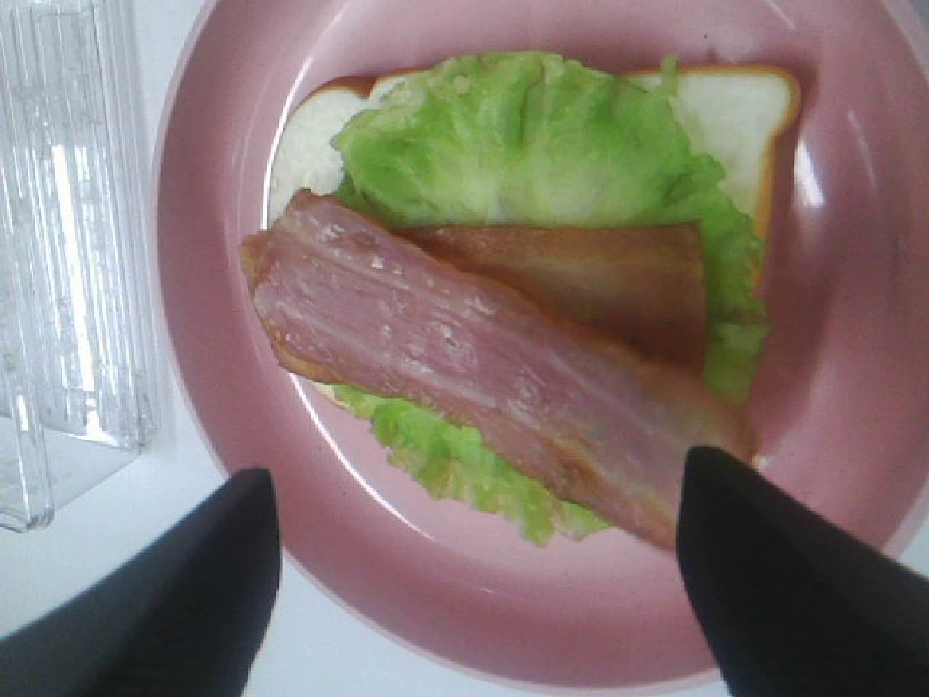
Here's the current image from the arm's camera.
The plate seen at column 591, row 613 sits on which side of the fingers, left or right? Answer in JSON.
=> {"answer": "right"}
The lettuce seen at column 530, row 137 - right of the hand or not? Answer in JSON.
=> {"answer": true}
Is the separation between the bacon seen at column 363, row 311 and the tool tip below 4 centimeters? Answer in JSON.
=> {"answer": false}
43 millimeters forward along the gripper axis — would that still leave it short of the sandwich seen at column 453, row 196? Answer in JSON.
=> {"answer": true}
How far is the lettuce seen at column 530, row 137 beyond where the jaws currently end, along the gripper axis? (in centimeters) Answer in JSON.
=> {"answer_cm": 6.5}
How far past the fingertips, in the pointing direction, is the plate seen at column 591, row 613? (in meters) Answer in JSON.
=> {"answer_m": 0.056}
